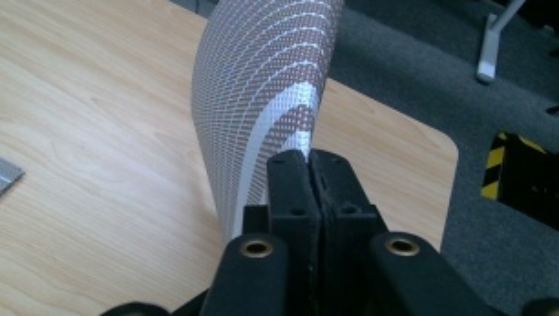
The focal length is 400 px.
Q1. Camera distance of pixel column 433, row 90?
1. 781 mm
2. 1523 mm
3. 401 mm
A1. 2

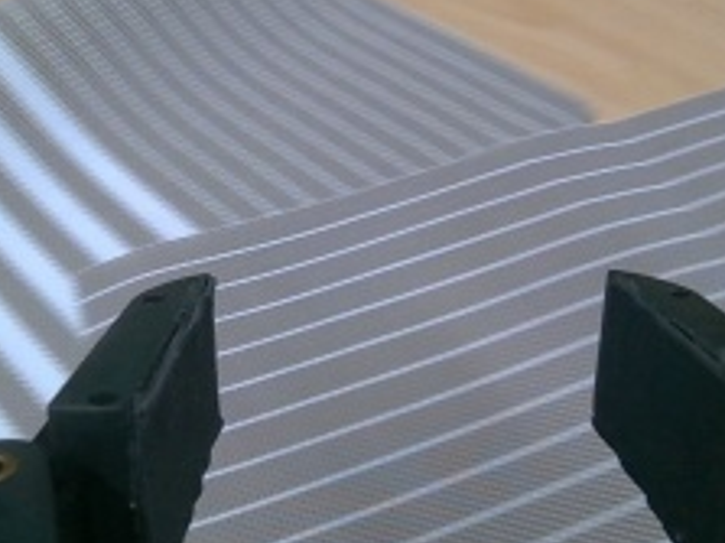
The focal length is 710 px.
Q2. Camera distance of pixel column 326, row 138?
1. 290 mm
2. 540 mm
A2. 1

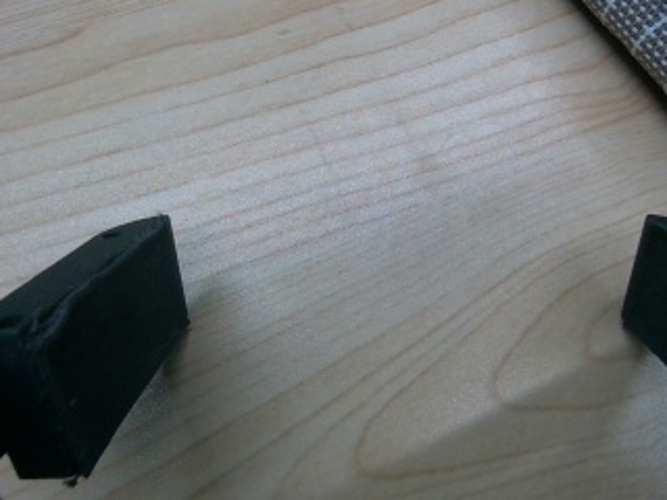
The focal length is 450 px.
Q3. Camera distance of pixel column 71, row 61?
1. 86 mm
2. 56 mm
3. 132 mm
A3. 3

